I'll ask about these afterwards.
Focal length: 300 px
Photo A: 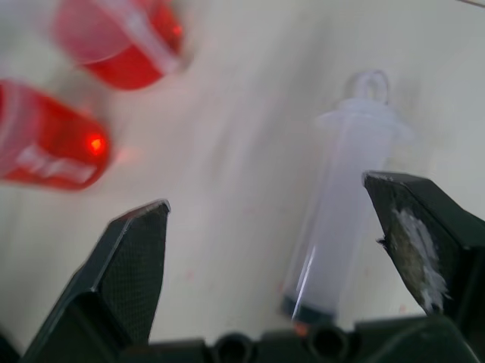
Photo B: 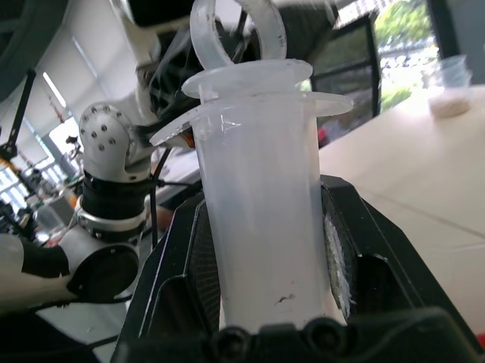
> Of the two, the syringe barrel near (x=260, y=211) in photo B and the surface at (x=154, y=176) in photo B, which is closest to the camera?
The syringe barrel near (x=260, y=211) in photo B.
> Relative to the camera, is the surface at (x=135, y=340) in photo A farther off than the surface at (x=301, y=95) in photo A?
No.
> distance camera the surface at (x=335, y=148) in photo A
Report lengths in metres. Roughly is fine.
~0.18 meters.
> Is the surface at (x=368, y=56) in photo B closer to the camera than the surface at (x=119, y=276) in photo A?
No.
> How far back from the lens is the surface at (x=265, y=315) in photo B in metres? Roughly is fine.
~0.08 meters.
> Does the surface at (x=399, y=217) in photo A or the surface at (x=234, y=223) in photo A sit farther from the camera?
The surface at (x=234, y=223) in photo A.
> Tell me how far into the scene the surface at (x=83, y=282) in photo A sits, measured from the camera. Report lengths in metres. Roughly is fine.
~0.06 meters.
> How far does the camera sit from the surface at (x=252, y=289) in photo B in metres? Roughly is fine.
~0.08 meters.
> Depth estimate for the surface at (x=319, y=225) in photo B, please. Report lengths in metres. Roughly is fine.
~0.08 meters.
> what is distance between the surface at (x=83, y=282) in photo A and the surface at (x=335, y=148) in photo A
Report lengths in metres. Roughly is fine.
~0.15 meters.
